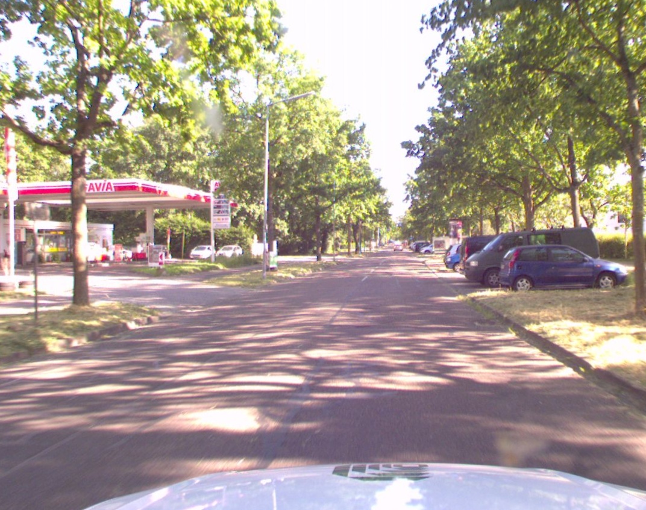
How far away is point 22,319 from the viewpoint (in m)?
13.8

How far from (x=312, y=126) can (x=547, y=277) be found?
19.7m

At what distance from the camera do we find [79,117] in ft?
48.4

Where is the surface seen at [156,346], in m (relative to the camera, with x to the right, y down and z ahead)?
(-2.83, 1.57, 10.51)

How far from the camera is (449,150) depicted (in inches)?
1719

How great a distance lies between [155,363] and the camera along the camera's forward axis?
862 centimetres

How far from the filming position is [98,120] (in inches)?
573

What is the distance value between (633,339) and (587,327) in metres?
1.26

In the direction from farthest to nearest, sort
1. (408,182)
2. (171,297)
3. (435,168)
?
1. (408,182)
2. (435,168)
3. (171,297)

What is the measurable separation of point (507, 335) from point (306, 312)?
5.49 metres

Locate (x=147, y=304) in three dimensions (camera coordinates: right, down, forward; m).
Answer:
(-5.41, 1.51, 18.96)

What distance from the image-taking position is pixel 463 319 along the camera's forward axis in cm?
1219

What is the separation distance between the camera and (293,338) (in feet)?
32.9

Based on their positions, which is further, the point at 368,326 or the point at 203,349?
the point at 368,326

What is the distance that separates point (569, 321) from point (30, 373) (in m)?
8.59

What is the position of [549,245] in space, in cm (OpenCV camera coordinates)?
(686, -27, 1701)

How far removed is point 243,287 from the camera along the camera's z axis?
25.7 m

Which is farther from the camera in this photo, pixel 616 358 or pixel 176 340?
pixel 176 340

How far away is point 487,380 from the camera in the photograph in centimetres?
660

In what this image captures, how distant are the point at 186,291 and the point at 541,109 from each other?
49.7ft

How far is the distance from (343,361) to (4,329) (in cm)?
758

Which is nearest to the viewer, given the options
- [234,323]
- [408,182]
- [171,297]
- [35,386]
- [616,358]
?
[616,358]
